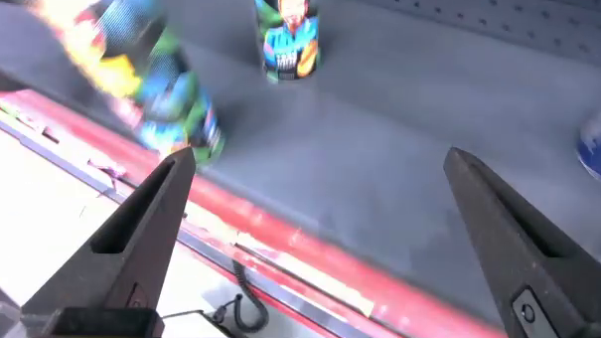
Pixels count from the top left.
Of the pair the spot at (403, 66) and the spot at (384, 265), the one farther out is the spot at (403, 66).
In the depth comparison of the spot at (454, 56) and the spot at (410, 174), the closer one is the spot at (410, 174).
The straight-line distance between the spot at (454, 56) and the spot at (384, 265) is 249 millimeters.
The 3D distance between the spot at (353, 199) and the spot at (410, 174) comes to 58 millimeters.
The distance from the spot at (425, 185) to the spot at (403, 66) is 145 millimeters.
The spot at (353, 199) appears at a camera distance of 286 millimeters.
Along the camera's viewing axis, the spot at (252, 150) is 317 millimeters out.
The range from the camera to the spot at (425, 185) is 289 millimeters.
